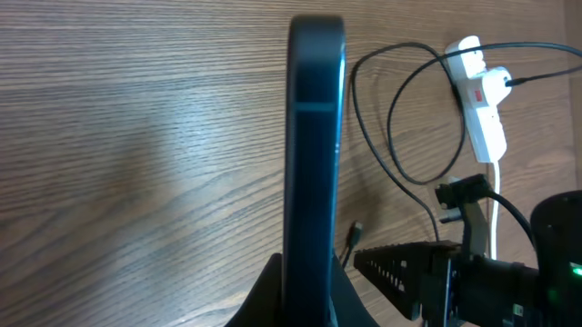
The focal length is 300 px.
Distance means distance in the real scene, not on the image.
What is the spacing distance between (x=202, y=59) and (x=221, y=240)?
6.73 inches

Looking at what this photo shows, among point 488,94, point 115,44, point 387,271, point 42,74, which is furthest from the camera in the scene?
point 488,94

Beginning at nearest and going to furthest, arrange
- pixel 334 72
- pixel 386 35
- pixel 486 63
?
pixel 334 72, pixel 386 35, pixel 486 63

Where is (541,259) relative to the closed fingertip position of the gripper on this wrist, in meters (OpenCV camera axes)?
(0.158, 0.026, 0.089)

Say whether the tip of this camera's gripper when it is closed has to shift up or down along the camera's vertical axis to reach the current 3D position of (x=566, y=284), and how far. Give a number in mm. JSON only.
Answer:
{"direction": "down", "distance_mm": 39}

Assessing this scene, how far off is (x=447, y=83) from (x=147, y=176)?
17.44 inches

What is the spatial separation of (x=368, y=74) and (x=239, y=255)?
0.875 feet

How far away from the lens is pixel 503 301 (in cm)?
22.1

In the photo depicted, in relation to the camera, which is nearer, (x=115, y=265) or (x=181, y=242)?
(x=115, y=265)

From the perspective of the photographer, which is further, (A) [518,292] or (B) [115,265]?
(B) [115,265]

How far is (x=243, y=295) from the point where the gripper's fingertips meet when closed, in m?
0.228

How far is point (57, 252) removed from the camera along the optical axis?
0.724 ft

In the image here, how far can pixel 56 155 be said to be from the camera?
22.0 cm

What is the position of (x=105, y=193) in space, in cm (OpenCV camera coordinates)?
(-15.0, 2.4, 23.5)

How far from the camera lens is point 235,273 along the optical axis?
29.0 centimetres

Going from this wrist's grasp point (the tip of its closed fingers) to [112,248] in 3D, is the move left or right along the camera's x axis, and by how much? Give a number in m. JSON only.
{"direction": "left", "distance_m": 0.145}

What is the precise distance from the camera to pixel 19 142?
20.9 cm

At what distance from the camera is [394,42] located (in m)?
0.399

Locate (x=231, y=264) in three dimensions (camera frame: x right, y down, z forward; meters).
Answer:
(-0.059, 0.099, 0.289)

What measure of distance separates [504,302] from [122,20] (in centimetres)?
37.3

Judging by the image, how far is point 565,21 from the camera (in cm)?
67.8

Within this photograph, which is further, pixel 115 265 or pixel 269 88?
pixel 269 88

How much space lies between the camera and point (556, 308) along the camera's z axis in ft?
0.632

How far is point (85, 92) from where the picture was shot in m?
0.228

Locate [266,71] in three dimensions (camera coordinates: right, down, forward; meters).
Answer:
(-0.026, -0.096, 0.305)

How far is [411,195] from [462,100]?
0.189m

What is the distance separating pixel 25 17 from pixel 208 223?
0.208 m
